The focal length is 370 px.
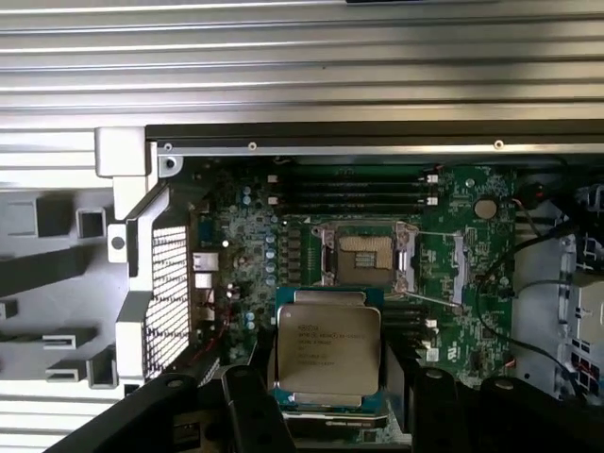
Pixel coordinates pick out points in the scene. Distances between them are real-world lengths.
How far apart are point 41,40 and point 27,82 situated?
0.048 meters

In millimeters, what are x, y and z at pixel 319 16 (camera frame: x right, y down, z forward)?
(18, -219, 376)

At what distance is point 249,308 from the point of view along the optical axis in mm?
378

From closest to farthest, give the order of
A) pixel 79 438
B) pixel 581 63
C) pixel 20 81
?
pixel 79 438
pixel 581 63
pixel 20 81

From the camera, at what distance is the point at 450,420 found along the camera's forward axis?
8.0cm

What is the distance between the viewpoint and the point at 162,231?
0.288 m

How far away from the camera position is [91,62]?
390mm

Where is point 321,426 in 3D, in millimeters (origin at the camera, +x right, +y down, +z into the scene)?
(20, 199, 376)

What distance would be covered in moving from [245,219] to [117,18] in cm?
25.6

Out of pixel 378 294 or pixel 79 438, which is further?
pixel 378 294

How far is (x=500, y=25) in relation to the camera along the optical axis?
0.366 m

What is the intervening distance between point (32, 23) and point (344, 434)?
544mm

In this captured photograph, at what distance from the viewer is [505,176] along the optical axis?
1.161 feet

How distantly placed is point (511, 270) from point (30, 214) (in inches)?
19.48

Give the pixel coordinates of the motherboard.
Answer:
[453, 284]

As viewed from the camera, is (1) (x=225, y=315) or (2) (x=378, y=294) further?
(1) (x=225, y=315)

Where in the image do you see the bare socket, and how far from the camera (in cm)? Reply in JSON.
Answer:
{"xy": [363, 258], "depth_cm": 36.4}

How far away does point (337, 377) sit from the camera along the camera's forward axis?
0.140 metres

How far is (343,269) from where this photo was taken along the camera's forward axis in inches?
14.36
